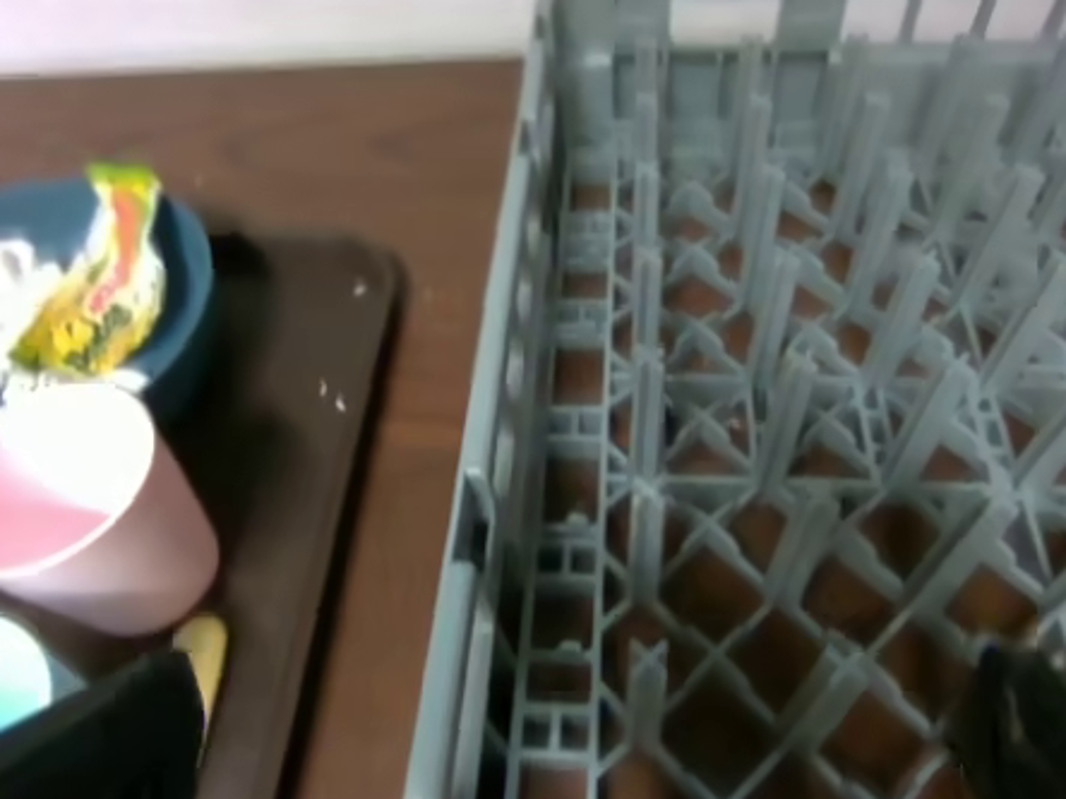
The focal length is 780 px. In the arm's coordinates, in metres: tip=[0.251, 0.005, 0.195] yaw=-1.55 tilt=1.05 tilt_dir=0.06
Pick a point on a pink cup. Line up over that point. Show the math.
Pink cup: pixel (49, 502)
Where the gripper would land: below the picture
Error right in the picture ≈ -0.210 m
Error up in the picture ≈ 0.119 m
Picture right, in the arm's axes = (cos(yaw), sin(yaw)) = (cos(-1.55), sin(-1.55)) = (0.021, -1.000)
Picture up, in the arm's axes = (-sin(yaw), cos(yaw)) = (1.000, 0.021)
Move = error right × picture right + error up × picture up = -0.210 × (0.021, -1.000) + 0.119 × (1.000, 0.021) = (0.115, 0.212) m
New position = tip + move = (0.251, 0.005) + (0.115, 0.212) = (0.366, 0.217) m
Distance to move = √(0.115² + 0.212²) = 0.241 m
Already lined up (within 0.02 m)? 0.241 ≥ 0.02, so no
